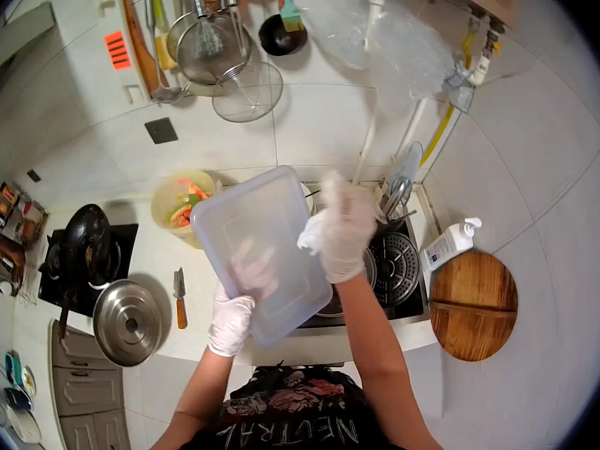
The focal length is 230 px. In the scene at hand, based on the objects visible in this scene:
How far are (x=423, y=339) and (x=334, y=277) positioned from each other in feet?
1.947

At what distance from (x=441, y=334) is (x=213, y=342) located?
687mm

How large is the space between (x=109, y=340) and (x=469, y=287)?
115.8 cm

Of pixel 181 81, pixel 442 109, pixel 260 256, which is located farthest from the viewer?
pixel 442 109

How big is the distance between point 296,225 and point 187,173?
0.459m

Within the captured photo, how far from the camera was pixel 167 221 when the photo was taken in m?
0.585

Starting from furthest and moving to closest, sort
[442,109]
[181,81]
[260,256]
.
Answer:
1. [442,109]
2. [181,81]
3. [260,256]

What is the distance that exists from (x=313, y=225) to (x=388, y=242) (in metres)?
0.614

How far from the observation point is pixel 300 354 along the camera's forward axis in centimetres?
60.9

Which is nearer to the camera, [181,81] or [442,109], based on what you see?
[181,81]

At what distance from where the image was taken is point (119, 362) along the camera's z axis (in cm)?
48.2

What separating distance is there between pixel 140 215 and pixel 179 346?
22.26 inches

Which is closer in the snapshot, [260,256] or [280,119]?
[260,256]

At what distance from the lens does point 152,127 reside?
0.527 metres

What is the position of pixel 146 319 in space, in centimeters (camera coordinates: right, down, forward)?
(-48.1, 30.3, 57.0)

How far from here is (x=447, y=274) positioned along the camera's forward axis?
0.617 m

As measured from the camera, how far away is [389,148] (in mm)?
680

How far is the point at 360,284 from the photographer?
0.977ft

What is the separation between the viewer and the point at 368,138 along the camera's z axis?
0.623 metres

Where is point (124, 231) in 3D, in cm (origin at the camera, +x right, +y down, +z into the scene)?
(-70.1, 2.7, 73.3)

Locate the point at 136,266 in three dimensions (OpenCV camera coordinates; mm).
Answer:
(-606, 158, 692)

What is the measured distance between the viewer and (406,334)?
67.2 centimetres
